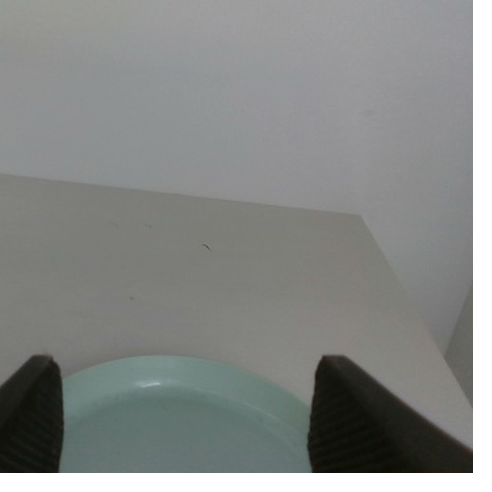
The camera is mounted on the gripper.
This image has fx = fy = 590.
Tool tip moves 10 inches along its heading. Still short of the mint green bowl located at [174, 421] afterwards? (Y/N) N
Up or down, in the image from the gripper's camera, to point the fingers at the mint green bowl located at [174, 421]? down
